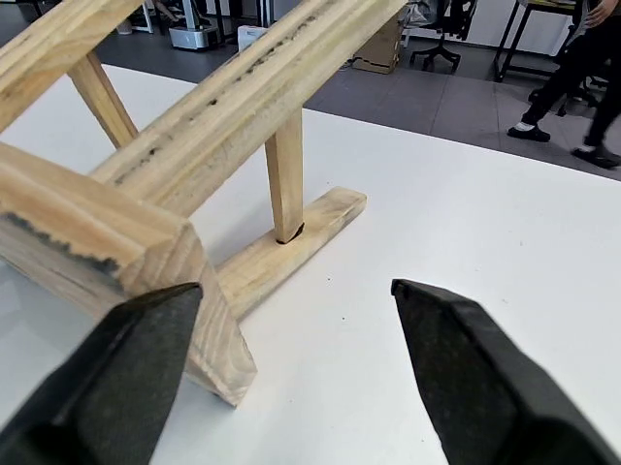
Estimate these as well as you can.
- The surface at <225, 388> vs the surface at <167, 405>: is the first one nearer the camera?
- no
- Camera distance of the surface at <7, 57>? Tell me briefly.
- 19.2 cm from the camera.
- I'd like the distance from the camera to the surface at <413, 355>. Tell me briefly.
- I'd estimate 8.8 cm.
